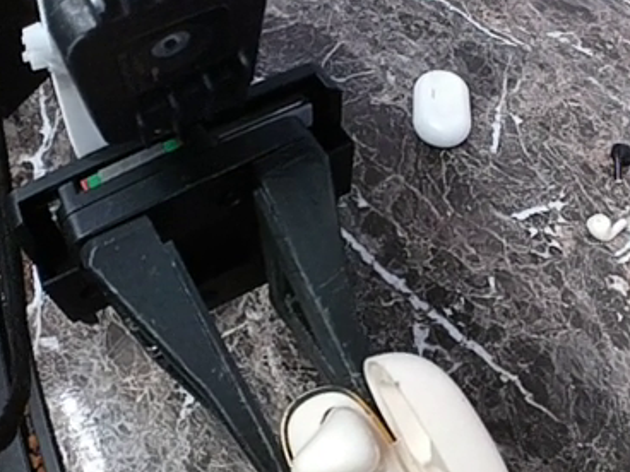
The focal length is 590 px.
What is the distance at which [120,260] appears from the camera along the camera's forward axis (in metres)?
0.135

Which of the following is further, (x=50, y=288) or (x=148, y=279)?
(x=50, y=288)

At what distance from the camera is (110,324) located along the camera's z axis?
0.318 metres

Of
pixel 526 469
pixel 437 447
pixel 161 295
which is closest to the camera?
pixel 437 447

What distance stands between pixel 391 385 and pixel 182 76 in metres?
0.077

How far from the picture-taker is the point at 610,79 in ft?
1.411

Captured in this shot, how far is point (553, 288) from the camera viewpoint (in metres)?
0.325

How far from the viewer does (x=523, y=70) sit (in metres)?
0.435

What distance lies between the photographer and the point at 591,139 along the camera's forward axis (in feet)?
1.285

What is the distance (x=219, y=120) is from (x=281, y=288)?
55 mm

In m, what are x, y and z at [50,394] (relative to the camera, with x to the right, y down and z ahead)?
(-0.145, 0.087, 0.293)

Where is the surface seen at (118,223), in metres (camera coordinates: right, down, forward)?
(-0.048, -0.003, 0.139)

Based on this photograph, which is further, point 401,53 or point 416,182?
point 401,53

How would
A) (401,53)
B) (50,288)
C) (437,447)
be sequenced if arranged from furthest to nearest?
1. (401,53)
2. (50,288)
3. (437,447)

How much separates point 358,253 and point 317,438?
0.228 metres

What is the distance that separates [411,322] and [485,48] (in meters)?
0.257

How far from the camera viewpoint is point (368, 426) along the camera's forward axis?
12.0 centimetres

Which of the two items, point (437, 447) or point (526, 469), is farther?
point (526, 469)

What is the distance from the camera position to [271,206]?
0.476 ft

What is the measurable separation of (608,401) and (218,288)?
0.739 feet

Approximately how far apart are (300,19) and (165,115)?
39.7 centimetres

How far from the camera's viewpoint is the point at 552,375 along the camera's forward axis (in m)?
0.294

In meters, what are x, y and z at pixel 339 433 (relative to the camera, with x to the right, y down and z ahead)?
(0.005, 0.041, 0.116)
